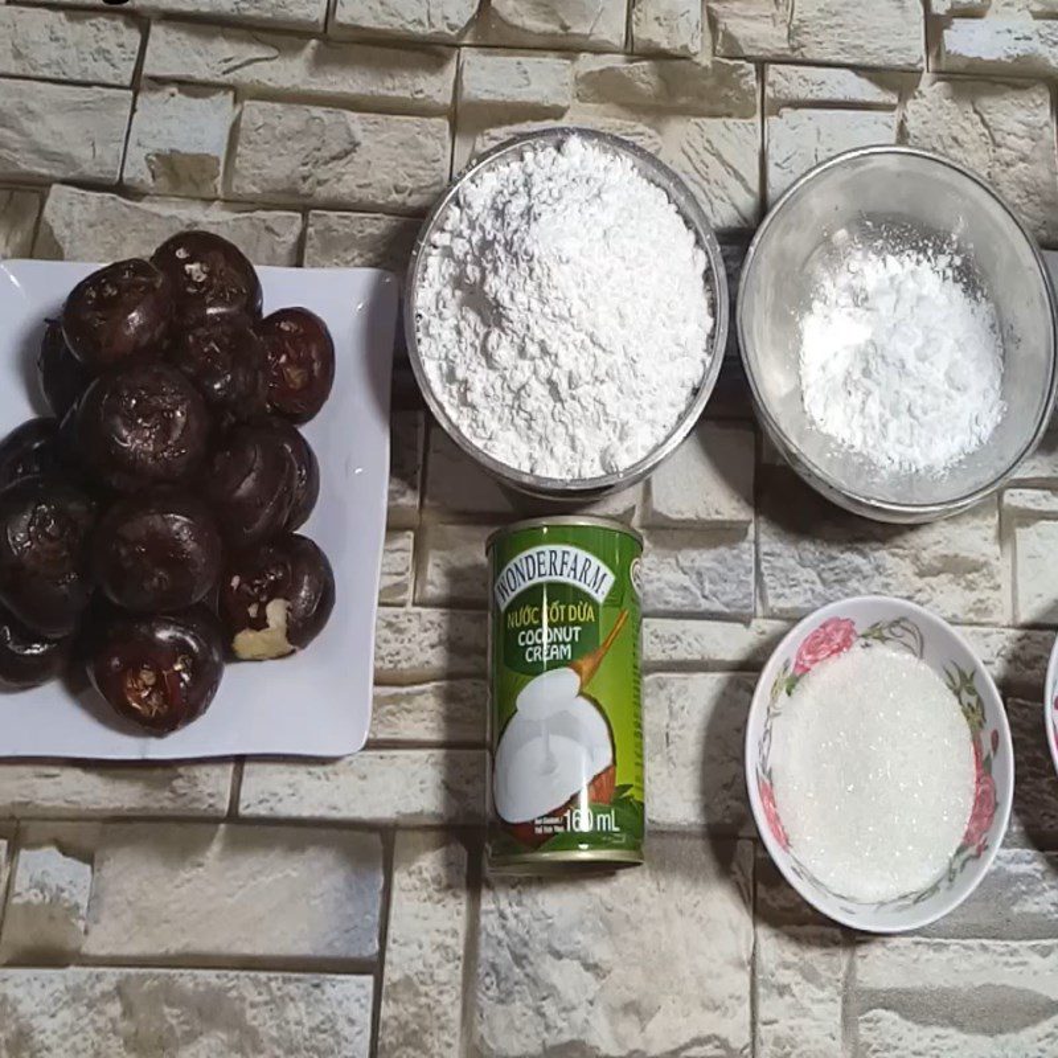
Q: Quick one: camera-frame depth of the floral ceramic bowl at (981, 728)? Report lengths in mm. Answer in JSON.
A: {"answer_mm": 485}
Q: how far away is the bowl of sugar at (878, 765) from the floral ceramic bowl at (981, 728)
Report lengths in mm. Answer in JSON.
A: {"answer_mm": 30}
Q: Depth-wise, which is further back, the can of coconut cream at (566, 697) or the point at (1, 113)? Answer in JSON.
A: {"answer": "point at (1, 113)"}
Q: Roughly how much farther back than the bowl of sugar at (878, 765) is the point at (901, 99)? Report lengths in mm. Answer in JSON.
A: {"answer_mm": 81}
